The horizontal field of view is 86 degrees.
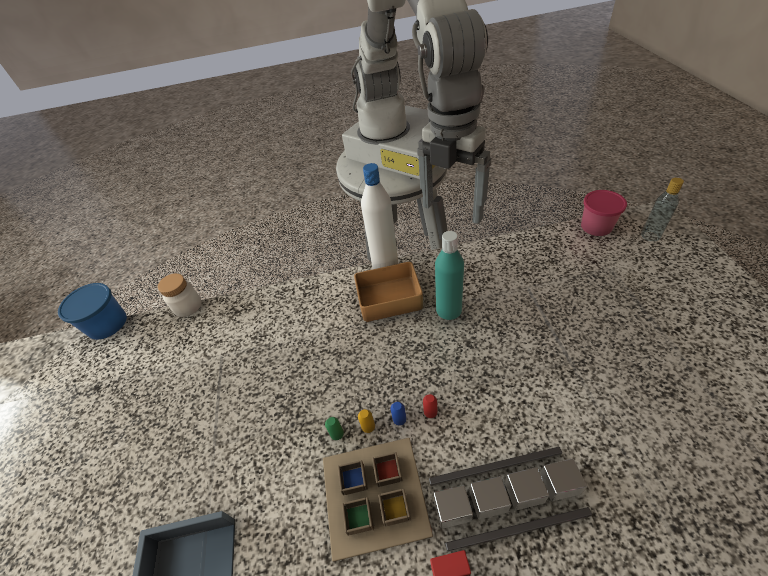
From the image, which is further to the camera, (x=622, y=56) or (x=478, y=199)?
(x=622, y=56)

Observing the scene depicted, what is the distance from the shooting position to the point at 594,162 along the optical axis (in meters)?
2.536

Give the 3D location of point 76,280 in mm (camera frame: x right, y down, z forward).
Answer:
(-1740, -42, 2341)

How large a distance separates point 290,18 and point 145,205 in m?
3.051

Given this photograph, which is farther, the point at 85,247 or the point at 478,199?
the point at 85,247

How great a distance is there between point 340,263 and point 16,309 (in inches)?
69.86

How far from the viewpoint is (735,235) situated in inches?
79.51

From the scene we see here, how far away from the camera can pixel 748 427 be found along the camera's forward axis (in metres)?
0.699

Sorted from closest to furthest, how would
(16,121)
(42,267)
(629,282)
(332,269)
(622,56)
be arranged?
(629,282)
(332,269)
(42,267)
(622,56)
(16,121)

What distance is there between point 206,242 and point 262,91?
2069 millimetres

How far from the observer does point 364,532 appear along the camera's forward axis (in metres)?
0.654

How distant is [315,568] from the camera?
634mm

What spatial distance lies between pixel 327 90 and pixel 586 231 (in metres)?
3.242

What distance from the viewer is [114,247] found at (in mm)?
2505

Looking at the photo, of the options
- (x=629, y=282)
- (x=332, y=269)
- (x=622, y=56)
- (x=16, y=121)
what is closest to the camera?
(x=629, y=282)

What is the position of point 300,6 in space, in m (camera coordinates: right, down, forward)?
(-0.906, -3.054, 4.488)

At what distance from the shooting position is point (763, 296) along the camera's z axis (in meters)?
0.866

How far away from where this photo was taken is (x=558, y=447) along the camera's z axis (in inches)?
27.65

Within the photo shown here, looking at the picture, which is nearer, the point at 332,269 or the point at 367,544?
the point at 367,544

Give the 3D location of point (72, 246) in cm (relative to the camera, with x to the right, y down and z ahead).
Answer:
(-192.6, -25.7, 255.8)

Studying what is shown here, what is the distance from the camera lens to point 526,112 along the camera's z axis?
302.9cm

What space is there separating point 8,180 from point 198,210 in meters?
1.843

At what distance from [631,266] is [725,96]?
9.581ft
